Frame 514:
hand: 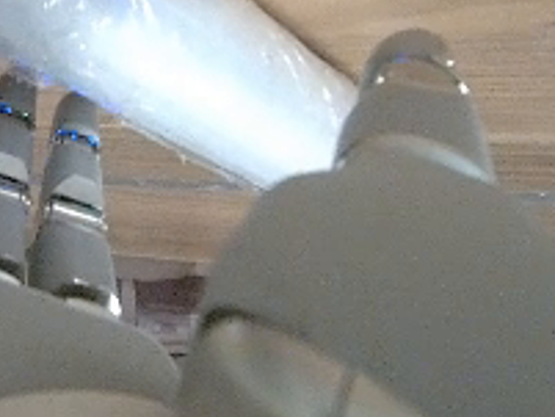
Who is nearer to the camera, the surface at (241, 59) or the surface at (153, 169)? The surface at (241, 59).
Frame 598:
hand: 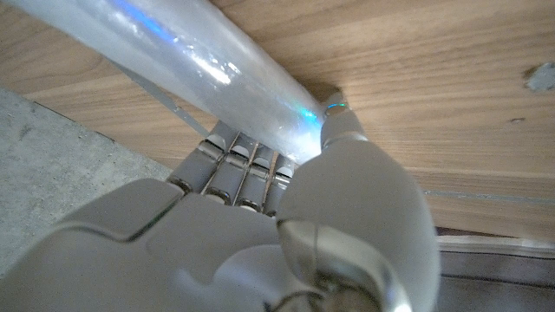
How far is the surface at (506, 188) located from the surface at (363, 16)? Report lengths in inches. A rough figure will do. About 8 inches.
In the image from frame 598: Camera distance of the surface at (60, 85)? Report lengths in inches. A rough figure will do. About 6 inches.
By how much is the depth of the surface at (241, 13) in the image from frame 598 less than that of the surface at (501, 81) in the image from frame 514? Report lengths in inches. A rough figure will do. 6 inches.
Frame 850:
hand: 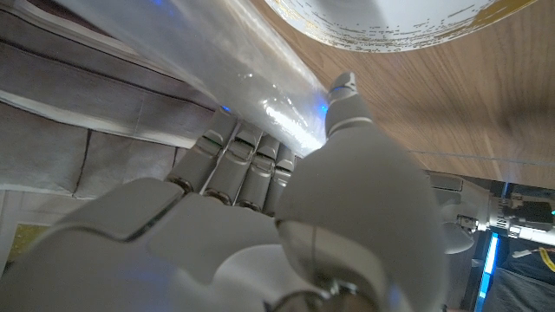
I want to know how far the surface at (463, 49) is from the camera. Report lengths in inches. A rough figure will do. About 9 inches.
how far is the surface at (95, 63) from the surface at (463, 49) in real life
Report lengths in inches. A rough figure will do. About 27 inches.
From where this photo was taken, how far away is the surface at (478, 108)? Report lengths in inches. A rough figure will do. About 12 inches.
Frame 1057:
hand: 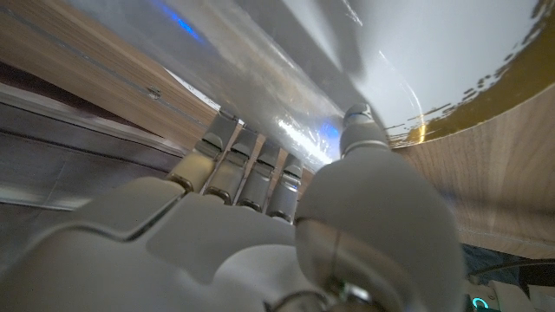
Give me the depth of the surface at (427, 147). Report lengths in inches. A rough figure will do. About 8 inches.
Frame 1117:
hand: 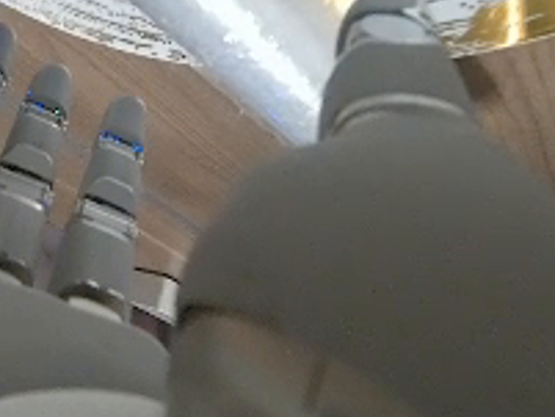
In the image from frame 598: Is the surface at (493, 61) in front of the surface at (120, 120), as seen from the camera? Yes.
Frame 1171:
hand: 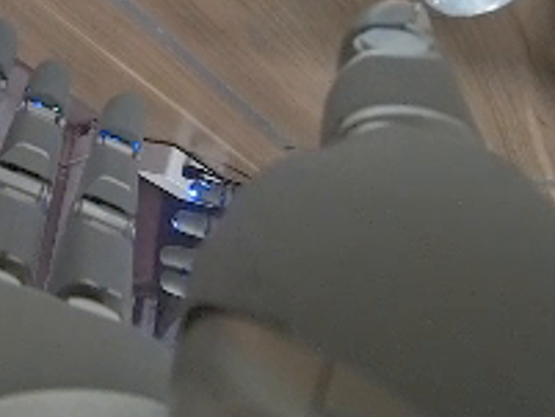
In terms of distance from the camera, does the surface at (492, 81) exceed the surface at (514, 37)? Yes.
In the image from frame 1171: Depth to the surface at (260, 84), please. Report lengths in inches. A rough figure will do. About 23 inches.
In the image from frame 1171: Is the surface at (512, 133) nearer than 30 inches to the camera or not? Yes.
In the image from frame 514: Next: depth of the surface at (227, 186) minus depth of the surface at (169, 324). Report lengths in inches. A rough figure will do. About -9 inches.
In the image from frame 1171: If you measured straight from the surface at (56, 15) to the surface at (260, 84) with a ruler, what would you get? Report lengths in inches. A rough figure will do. About 8 inches.
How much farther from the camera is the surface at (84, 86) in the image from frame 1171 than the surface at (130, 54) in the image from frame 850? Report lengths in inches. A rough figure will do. 10 inches.
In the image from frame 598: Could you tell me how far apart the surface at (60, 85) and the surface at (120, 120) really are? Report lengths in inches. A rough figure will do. About 2 inches.
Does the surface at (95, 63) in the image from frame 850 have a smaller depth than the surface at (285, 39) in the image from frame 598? No.
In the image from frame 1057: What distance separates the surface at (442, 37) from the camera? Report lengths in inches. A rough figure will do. About 4 inches.
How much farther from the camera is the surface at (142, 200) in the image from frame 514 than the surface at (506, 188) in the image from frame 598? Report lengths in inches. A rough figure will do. 10 inches.
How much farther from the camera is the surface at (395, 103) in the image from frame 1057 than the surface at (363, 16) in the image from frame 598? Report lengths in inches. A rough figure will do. 3 inches.
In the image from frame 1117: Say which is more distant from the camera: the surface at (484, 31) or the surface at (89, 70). The surface at (89, 70).
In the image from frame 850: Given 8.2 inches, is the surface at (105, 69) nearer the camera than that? No.
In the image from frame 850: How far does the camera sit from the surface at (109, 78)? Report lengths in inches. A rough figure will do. About 18 inches.
